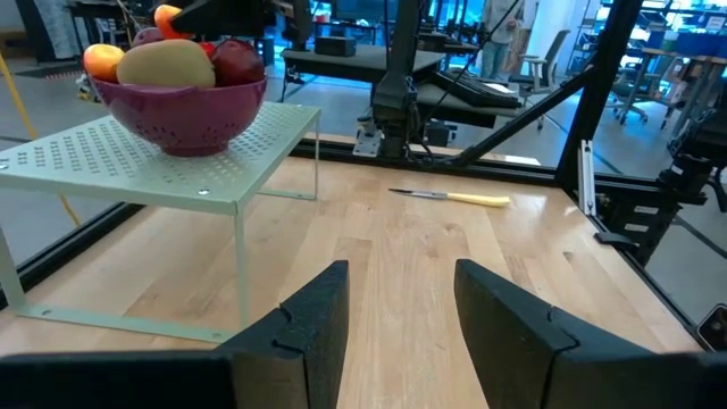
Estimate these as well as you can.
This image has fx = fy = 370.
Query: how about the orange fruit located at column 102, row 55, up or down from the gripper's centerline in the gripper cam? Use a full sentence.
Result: Pointing the TCP at the orange fruit located at column 102, row 55 means moving it in the image up.
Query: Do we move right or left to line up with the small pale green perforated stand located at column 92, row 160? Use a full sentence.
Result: To line up with the small pale green perforated stand, the gripper must shift left.
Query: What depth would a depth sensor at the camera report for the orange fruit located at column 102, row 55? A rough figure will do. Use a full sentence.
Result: The scene depth at the orange fruit located at column 102, row 55 is 287 mm.
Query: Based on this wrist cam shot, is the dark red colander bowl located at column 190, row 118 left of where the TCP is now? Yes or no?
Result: yes
